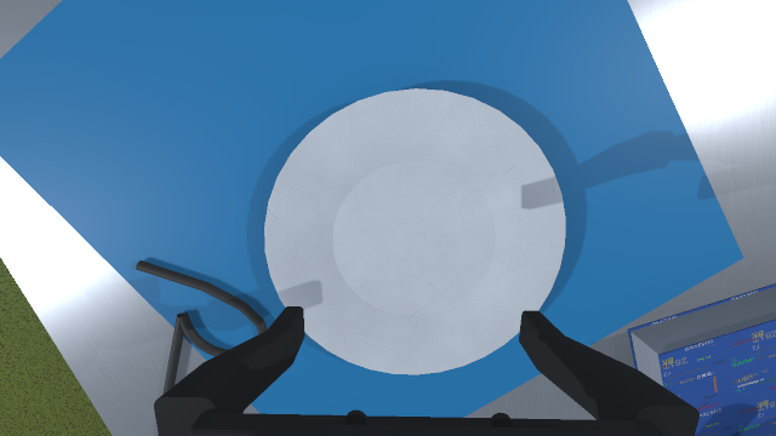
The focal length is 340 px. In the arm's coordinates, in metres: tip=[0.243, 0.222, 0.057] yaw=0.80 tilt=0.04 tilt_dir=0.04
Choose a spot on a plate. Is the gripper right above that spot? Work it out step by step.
Plate: pixel (415, 230)
Going straight down, the gripper lands at: (399, 244)
Error right in the image ≈ 0.010 m
Error up in the image ≈ 0.010 m
Image right, in the arm's axes = (cos(yaw), sin(yaw)) = (cos(0.80), sin(0.80)) = (0.697, 0.717)
Image up, in the arm's axes = (-sin(yaw), cos(yaw)) = (-0.717, 0.697)
Move = error right × image right + error up × image up = 0.010 × (0.697, 0.717) + 0.010 × (-0.717, 0.697) = (0.000, 0.014) m
Target = tip + move = (0.243, 0.222) + (0.000, 0.014) = (0.243, 0.236) m
Length of the move = √(0.000² + 0.014²) = 0.014 m
Lined up (within 0.02 m)? 0.014 < 0.02, so yes
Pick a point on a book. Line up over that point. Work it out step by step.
Book: pixel (717, 361)
Going straight down, the gripper lands at: (399, 244)
Error right in the image ≈ 0.217 m
Error up in the image ≈ -0.074 m
Image right, in the arm's axes = (cos(yaw), sin(yaw)) = (cos(0.80), sin(0.80)) = (0.697, 0.717)
Image up, in the arm's axes = (-sin(yaw), cos(yaw)) = (-0.717, 0.697)
Move = error right × image right + error up × image up = 0.217 × (0.697, 0.717) + (-0.074) × (-0.717, 0.697) = (0.204, 0.104) m
Target = tip + move = (0.243, 0.222) + (0.204, 0.104) = (0.447, 0.326) m
Length of the move = √(0.204² + 0.104²) = 0.229 m
Already lined up (within 0.02 m)? 0.229 ≥ 0.02, so no
